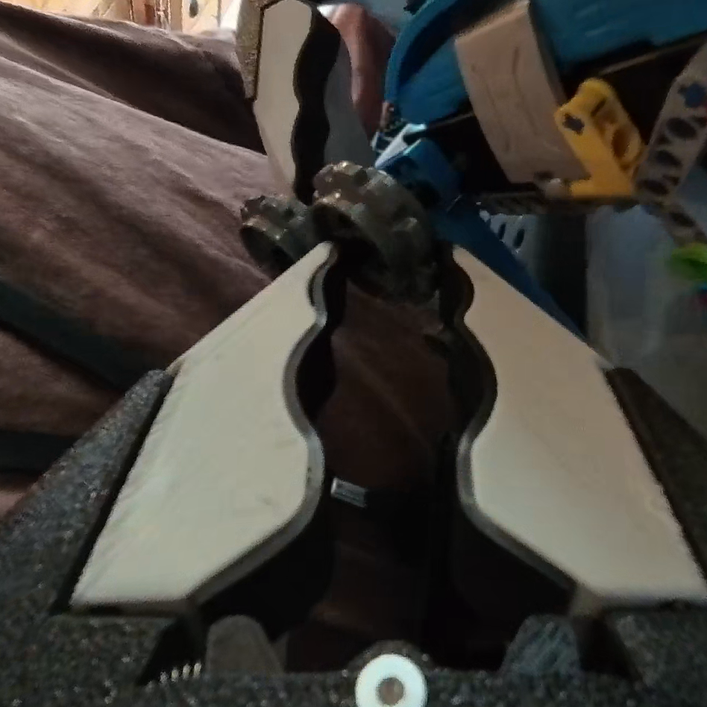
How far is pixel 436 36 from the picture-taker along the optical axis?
0.408 feet

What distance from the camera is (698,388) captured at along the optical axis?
0.542ft

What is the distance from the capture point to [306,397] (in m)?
0.102

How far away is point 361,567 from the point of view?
266 mm

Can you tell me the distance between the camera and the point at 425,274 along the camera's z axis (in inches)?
5.22

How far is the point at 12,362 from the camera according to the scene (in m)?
0.247

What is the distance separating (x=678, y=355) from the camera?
0.584 ft

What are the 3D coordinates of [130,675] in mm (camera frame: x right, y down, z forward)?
(-20, 30, 61)

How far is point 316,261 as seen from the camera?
12.3 cm

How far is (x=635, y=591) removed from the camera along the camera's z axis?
63mm
